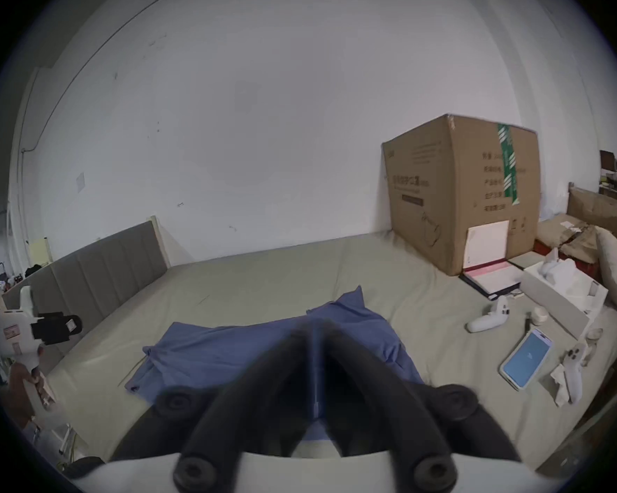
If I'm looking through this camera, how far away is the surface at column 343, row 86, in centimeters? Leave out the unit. 84
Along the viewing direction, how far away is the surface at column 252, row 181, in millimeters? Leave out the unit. 1040
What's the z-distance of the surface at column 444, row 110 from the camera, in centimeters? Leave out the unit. 82
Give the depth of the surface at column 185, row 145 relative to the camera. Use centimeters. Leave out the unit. 96
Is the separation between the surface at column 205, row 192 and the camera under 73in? yep
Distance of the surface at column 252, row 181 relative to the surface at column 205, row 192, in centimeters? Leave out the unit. 30
